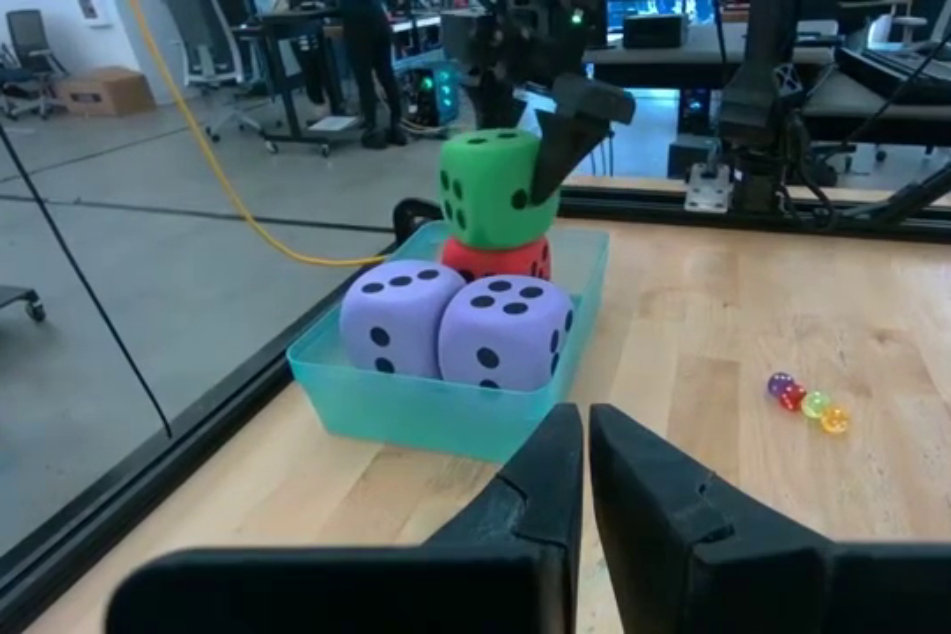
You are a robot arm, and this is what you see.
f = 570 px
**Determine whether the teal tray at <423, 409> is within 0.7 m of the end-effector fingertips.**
Yes.

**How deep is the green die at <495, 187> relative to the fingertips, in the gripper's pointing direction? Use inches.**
13.8 in.

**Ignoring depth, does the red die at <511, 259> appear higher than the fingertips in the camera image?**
Yes.

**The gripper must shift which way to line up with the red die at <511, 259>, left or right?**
Left.

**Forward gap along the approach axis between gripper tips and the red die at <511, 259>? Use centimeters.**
36.1 cm.

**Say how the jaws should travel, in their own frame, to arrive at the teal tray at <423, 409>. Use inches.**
Left: 3.1 in / down: 4.7 in / forward: 8.7 in.

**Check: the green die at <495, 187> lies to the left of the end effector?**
Yes.

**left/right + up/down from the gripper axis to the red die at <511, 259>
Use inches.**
Left: 1.0 in / down: 2.2 in.

